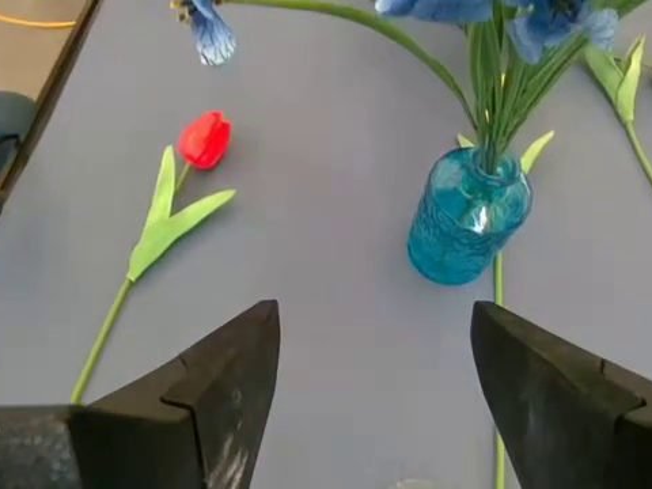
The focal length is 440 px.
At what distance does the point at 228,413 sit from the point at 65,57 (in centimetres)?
46.4

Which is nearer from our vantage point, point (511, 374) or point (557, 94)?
point (511, 374)

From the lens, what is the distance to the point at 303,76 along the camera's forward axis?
1.358 feet

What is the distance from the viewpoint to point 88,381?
0.944 feet

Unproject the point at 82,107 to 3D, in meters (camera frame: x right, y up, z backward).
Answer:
(-0.217, 0.121, -0.394)

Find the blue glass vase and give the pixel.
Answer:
(467, 219)

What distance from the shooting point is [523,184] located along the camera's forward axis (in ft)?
0.84

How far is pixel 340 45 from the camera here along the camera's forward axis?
1.419ft

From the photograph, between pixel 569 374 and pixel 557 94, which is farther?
pixel 557 94

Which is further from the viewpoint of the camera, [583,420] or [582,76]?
[582,76]

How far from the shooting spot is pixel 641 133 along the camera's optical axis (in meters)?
0.38

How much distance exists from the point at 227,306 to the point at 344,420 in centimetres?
11.1

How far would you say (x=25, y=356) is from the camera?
0.966 ft

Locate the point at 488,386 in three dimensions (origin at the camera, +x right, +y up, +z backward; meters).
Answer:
(0.035, -0.031, -0.094)

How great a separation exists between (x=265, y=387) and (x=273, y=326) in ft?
0.04

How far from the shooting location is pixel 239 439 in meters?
0.07

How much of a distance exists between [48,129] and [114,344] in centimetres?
21.0

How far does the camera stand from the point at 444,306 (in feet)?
1.02
